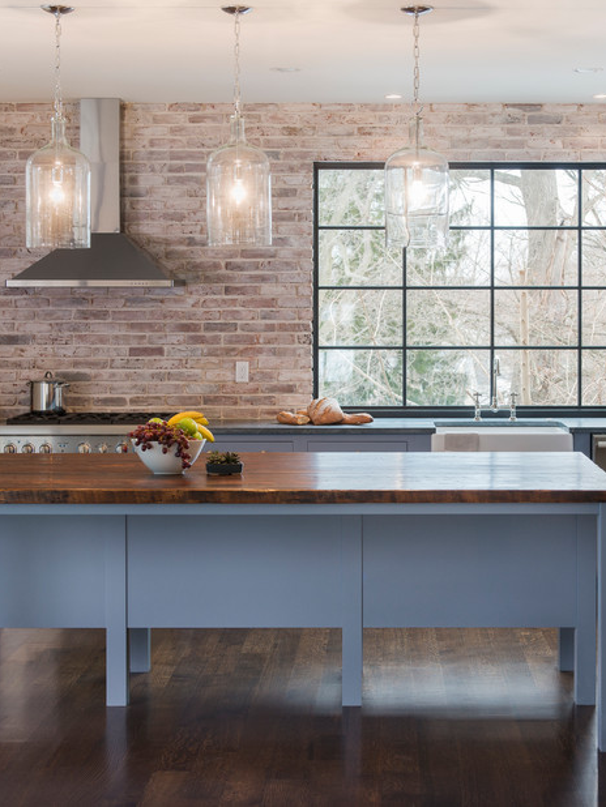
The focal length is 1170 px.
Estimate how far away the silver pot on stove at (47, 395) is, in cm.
643.4
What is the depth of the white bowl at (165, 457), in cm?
410.2
